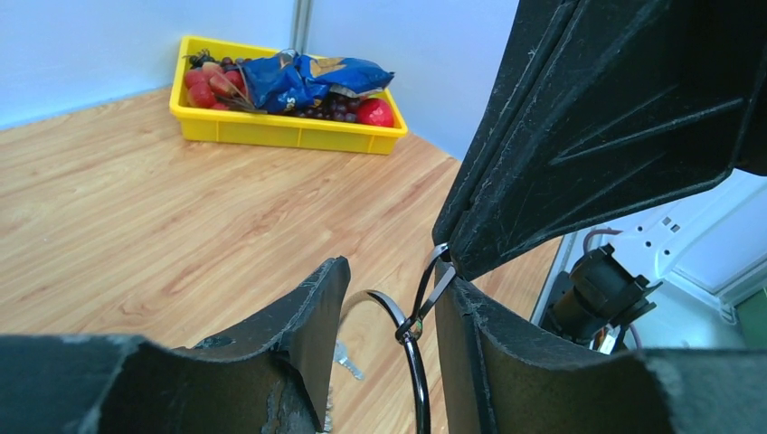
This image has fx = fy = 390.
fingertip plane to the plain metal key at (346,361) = 2.7 in
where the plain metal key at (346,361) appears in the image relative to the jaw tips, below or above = below
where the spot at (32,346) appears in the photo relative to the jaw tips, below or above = below
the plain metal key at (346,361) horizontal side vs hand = left
